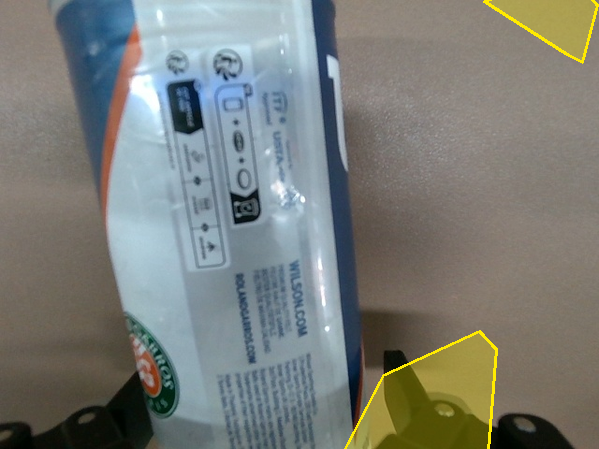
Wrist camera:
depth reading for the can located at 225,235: 3.2 in
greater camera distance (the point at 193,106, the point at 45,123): The point at 45,123
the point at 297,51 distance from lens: 3.1 in
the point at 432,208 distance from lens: 5.8 in
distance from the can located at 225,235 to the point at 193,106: 1.1 in
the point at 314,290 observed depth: 3.5 in
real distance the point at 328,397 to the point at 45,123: 5.8 in
